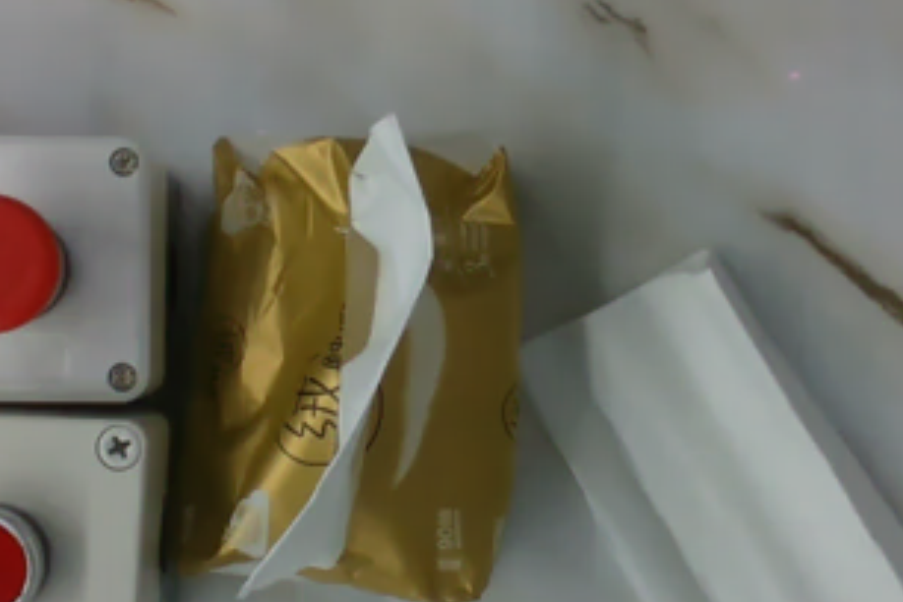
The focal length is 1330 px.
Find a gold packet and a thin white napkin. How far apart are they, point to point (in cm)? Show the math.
Gold packet: pixel (275, 320), depth ≈ 38.3 cm
Thin white napkin: pixel (771, 562), depth ≈ 41.5 cm
Gap across the image ≈ 16.9 cm
Depth gap = 41.5 - 38.3 = 3.2 cm
Total distance = sqrt(gap across the image^2 + depth gap^2) = sqrt(16.9^2 + 3.2^2) = 17.2 cm
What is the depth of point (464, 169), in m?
0.384
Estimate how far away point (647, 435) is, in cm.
41.7
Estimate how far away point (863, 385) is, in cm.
42.5
